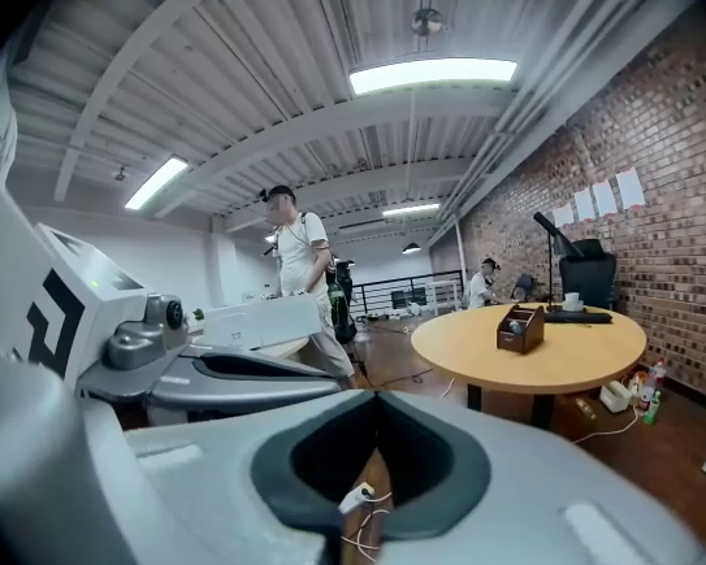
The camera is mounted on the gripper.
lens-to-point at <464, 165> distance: 293 cm.
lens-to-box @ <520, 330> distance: 45 cm.
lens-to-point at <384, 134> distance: 239 cm.
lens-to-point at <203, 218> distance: 376 cm.
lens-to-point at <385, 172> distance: 325 cm.
